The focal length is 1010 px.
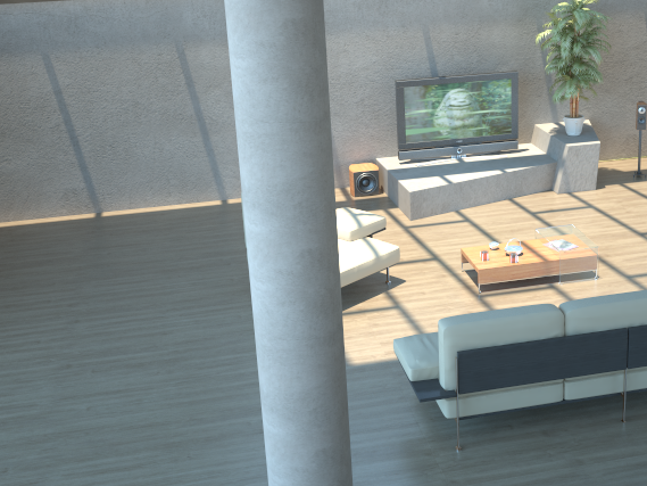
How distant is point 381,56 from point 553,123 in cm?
251

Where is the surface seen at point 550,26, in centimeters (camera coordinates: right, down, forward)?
(293, -279, 1272)

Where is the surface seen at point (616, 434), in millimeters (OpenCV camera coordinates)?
(2070, 1352, 7015)

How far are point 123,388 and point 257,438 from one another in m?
1.44

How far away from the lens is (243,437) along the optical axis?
738 cm

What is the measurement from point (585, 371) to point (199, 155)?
6.85 m

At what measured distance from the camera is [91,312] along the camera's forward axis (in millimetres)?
9734

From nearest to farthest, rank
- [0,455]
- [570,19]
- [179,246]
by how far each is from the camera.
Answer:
1. [0,455]
2. [179,246]
3. [570,19]

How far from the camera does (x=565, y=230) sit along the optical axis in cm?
998

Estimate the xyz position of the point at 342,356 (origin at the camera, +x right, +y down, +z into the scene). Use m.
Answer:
(0.09, 0.49, 4.39)

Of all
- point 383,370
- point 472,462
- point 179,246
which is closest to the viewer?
point 472,462

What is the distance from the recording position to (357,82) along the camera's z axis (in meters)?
12.6

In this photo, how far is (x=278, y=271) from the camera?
13.5 feet

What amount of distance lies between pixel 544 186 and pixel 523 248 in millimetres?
2702

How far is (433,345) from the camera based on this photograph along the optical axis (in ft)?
23.8

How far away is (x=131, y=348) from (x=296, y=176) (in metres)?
5.30

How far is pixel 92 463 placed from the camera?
23.7 feet

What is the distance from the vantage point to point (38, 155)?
12309 millimetres

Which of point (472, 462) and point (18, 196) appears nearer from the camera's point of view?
point (472, 462)

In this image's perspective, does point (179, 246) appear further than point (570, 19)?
No

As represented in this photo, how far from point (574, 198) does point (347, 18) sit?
354cm

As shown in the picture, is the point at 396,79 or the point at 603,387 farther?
the point at 396,79

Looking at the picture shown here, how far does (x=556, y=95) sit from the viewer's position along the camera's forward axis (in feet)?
40.0
